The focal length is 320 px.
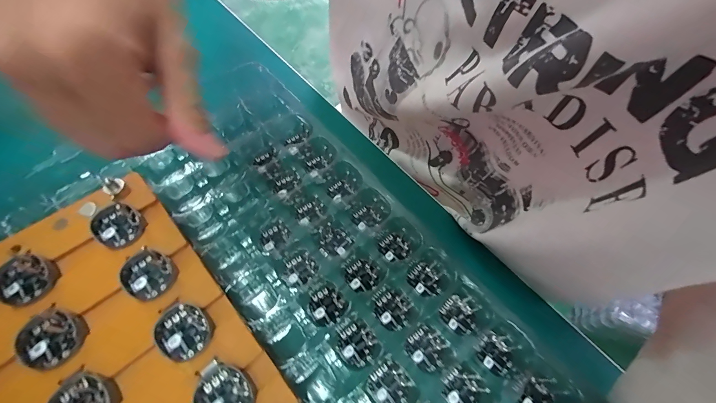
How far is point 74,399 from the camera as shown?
15.3cm

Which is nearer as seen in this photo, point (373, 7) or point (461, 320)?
point (461, 320)

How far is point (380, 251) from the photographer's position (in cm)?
24.3

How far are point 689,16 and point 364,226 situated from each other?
196mm

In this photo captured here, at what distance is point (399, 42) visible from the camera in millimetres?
242

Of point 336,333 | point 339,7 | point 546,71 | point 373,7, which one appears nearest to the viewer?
point 546,71

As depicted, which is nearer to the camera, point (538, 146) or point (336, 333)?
point (538, 146)

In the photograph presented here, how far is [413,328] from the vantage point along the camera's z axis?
0.218m

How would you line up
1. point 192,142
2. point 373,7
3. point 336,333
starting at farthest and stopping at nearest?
point 373,7 > point 336,333 > point 192,142

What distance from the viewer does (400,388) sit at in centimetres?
20.2

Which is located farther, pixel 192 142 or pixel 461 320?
pixel 461 320

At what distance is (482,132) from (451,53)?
5.7 cm

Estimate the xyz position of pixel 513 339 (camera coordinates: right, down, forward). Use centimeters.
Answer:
(10.4, 9.2, 21.6)

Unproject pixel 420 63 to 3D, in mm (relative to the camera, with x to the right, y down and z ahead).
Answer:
(44, -97, 227)

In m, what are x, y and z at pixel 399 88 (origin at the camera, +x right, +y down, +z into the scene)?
(0.032, -0.086, 0.244)

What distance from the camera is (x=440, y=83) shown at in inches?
8.12

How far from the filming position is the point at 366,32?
0.889 ft

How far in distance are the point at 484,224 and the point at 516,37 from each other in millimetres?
128

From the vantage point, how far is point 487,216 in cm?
23.8

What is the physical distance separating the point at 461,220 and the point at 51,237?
26.9 cm

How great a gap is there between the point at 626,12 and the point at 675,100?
0.036 m

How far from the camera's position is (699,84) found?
106 mm

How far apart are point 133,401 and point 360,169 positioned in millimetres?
187
